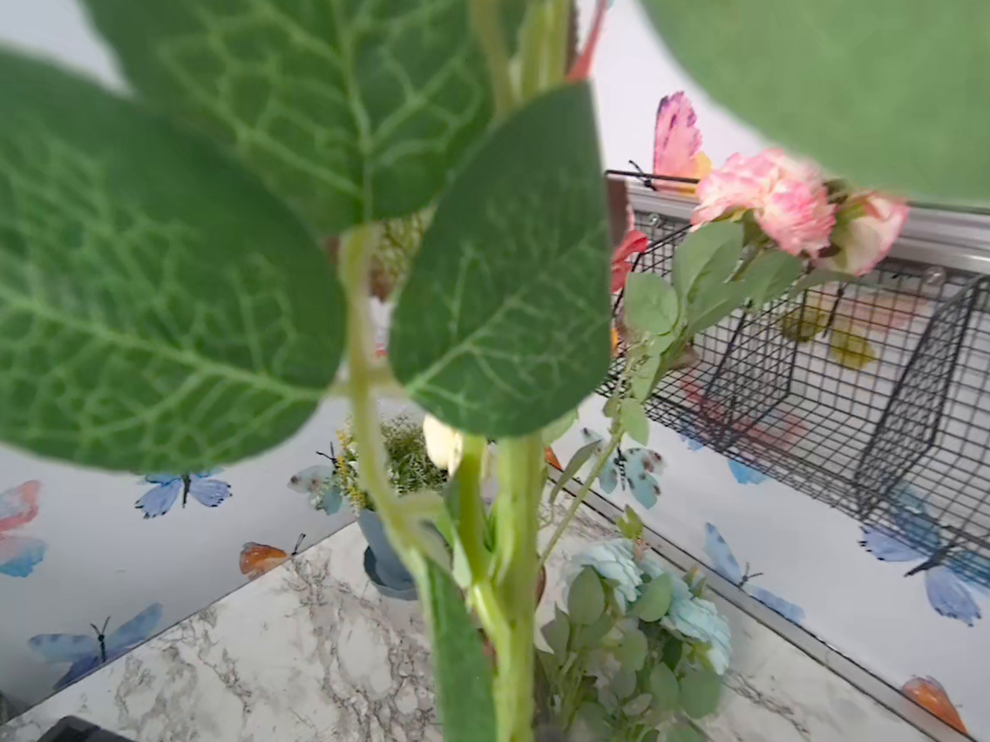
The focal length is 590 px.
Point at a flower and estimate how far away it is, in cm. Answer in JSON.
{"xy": [767, 184], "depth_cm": 30.9}
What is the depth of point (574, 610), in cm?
55.8
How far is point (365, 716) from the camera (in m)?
0.61
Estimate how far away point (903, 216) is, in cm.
34.1
